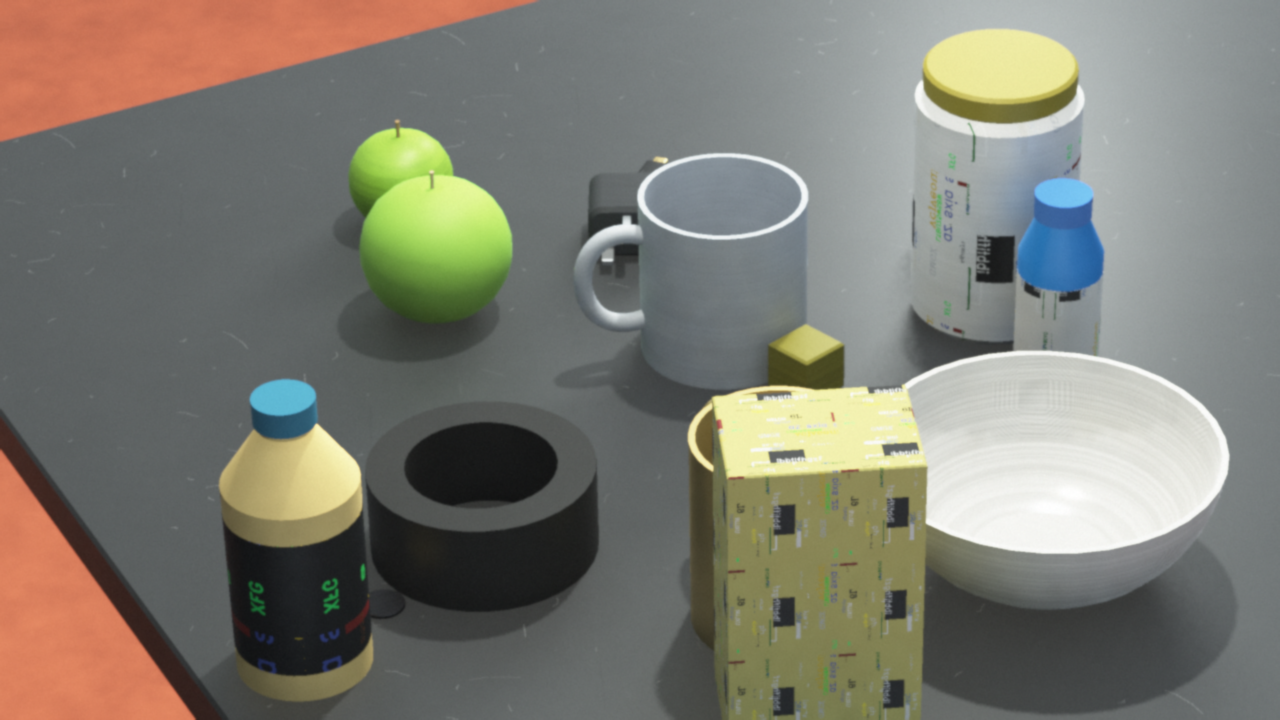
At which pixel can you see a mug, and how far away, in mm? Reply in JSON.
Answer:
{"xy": [708, 279], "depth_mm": 1922}

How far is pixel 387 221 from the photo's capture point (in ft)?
6.501

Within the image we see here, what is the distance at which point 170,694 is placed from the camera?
2.787 meters

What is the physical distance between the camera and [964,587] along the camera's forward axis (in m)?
1.763

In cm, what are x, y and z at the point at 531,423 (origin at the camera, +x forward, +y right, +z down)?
(184.7, -5.4, 3.2)

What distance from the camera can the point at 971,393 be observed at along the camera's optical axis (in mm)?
1859

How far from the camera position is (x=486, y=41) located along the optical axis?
2.298 meters

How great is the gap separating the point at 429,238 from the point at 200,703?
32.8 cm

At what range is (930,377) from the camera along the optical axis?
184.4 centimetres

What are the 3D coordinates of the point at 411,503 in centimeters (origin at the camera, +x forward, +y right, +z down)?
(178.9, -11.1, 7.0)

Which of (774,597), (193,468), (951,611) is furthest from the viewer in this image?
(193,468)

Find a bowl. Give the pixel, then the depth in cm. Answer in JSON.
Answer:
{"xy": [1061, 476], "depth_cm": 186.0}

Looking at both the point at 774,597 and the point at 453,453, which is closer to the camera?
the point at 774,597

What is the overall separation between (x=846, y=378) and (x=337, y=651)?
1.206 ft

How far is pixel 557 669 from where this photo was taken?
5.757 feet

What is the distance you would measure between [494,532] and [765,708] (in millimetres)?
175

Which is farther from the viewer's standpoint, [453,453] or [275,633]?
[453,453]

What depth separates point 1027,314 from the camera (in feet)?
6.312

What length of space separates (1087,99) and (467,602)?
620mm
